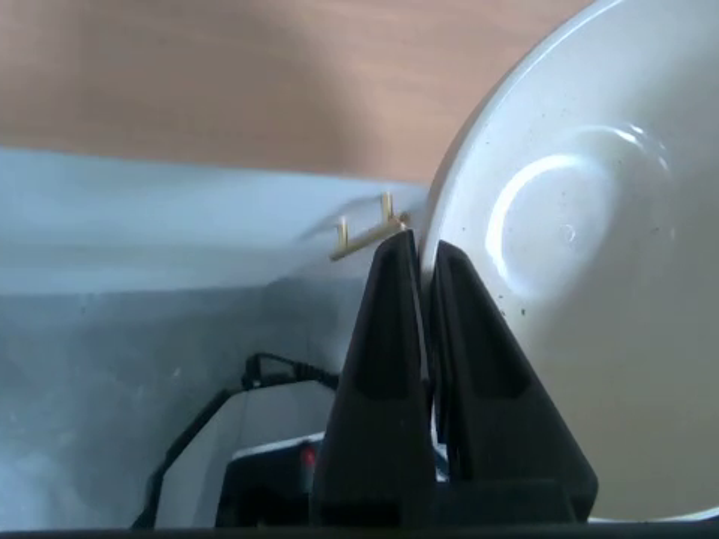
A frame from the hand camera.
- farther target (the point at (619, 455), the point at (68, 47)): The point at (68, 47)
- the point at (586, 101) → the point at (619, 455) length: 10.7 cm
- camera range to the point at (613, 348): 16.1 cm
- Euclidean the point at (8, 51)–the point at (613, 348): 25.0 cm
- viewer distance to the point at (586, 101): 13.8 cm
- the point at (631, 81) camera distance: 13.7 cm
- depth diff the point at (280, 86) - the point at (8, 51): 5.3 cm
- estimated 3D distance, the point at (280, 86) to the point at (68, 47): 9.1 cm
